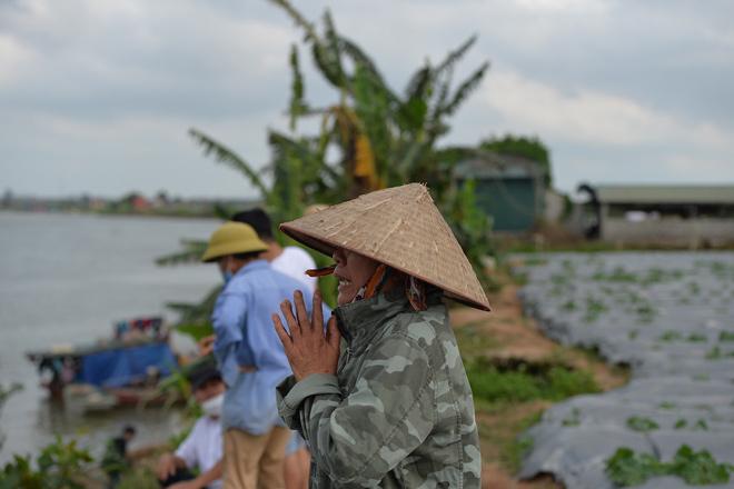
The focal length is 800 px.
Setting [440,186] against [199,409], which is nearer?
[199,409]

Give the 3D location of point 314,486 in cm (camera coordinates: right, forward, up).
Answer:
(-13, 200, -61)

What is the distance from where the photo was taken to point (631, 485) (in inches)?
177

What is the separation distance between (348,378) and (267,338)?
1761 mm

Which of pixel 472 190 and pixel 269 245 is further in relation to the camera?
pixel 472 190

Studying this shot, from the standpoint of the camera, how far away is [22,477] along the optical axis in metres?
5.60

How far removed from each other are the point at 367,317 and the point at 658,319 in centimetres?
1018

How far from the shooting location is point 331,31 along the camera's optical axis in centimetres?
1153

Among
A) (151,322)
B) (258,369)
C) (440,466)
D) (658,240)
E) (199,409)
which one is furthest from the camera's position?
(658,240)

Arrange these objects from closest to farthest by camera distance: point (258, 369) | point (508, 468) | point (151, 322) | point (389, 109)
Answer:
point (258, 369) < point (508, 468) < point (389, 109) < point (151, 322)

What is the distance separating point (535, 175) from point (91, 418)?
18054 millimetres

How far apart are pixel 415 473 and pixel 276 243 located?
257cm

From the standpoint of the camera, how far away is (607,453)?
5.17 metres

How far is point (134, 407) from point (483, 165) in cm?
1414

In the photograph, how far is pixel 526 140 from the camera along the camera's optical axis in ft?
101

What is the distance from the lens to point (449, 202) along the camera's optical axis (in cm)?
1246

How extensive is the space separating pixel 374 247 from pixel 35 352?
1896cm

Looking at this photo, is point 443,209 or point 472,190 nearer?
point 443,209

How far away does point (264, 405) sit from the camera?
3574mm

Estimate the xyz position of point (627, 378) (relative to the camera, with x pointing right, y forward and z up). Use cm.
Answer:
(286, 874, -147)

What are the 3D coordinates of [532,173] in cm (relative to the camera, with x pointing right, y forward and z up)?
(603, 2914, 258)

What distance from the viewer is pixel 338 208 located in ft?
6.63

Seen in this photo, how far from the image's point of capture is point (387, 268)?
1902mm
